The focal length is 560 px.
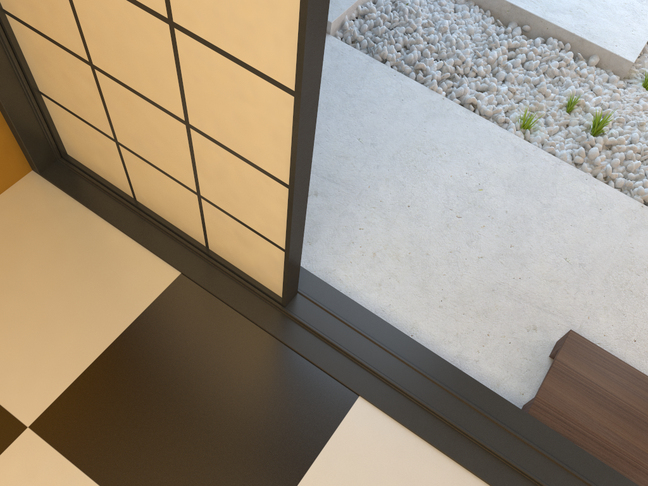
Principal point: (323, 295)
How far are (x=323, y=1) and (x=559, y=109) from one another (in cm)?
196

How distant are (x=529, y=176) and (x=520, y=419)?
1.07 m

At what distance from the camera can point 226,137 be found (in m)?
1.23

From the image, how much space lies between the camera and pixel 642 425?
65.6 inches

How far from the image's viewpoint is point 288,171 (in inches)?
46.8

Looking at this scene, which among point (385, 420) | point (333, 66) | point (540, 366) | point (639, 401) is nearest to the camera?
point (385, 420)

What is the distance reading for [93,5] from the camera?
117 centimetres

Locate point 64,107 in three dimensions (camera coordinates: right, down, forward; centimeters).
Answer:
(-75, -54, 161)

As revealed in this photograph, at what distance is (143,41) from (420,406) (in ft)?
3.76

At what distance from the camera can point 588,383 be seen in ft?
5.62

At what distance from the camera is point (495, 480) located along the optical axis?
1.51 metres

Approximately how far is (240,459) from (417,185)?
1.24 metres

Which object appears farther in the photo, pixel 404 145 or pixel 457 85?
pixel 457 85

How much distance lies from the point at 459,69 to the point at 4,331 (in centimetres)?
209

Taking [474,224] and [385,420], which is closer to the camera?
[385,420]

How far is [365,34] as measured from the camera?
2.59 meters

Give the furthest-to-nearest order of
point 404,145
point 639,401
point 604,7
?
point 604,7, point 404,145, point 639,401

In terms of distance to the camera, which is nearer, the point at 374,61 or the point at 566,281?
the point at 566,281

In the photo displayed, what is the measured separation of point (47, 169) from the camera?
185 centimetres

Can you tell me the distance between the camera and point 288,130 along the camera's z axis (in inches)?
42.8

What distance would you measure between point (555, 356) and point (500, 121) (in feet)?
3.57

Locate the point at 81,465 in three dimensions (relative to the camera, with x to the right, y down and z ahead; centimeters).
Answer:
(-62, 44, 143)

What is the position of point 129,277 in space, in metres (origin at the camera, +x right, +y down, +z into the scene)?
(-0.59, -0.06, 1.70)
